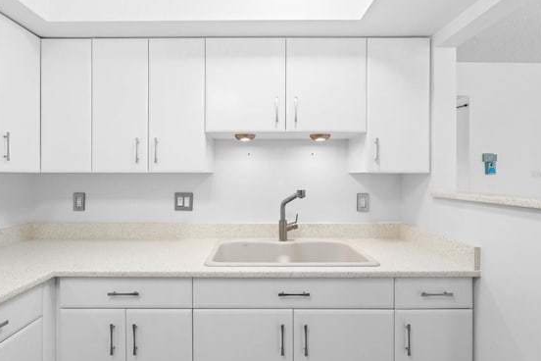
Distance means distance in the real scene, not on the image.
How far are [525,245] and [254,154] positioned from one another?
146 cm

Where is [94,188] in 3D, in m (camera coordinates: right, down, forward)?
(-1.13, 0.05, 2.22)

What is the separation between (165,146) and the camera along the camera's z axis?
6.35 feet

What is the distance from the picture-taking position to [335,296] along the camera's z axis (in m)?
1.59

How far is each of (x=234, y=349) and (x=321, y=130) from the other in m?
1.18

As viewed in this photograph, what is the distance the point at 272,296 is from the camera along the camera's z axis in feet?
5.20

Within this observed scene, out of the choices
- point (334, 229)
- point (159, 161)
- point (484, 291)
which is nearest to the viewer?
point (484, 291)

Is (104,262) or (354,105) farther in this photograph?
(354,105)

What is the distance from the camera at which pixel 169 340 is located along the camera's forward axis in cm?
156

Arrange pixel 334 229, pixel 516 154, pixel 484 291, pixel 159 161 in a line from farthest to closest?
pixel 516 154 → pixel 334 229 → pixel 159 161 → pixel 484 291

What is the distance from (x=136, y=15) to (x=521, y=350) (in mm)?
2200

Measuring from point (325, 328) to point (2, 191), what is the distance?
1903mm

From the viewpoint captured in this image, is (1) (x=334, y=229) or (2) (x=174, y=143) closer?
(2) (x=174, y=143)

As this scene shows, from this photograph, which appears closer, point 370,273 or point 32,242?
point 370,273

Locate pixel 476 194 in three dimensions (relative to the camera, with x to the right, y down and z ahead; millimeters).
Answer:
(941, 64, 1669)

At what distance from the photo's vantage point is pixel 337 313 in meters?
1.59

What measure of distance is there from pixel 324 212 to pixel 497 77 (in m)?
2.28

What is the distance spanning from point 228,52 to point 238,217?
3.30 ft

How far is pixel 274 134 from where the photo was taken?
213cm

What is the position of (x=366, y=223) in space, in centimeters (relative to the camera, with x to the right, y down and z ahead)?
(61, 27, 231)

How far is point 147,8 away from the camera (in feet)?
5.71

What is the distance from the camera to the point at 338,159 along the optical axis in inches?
91.1

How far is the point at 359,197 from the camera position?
2316 millimetres
